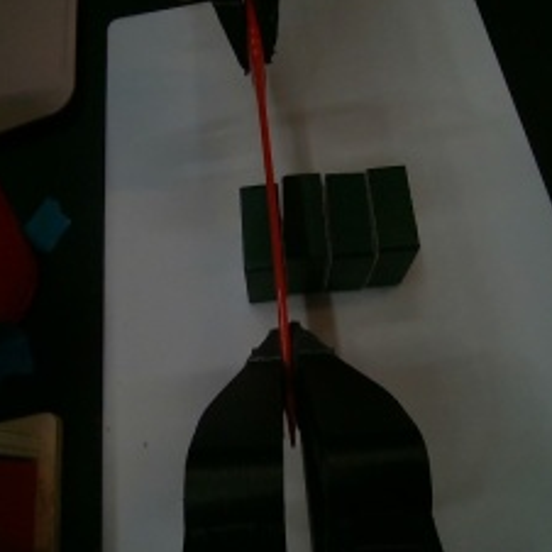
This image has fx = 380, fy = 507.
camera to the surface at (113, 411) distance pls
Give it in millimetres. 208 millimetres
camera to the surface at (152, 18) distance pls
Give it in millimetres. 296 millimetres
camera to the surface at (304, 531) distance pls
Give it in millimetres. 188 millimetres
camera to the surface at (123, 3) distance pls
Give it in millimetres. 306 millimetres
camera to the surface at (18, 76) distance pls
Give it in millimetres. 287 millimetres
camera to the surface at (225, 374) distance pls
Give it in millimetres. 213 millimetres
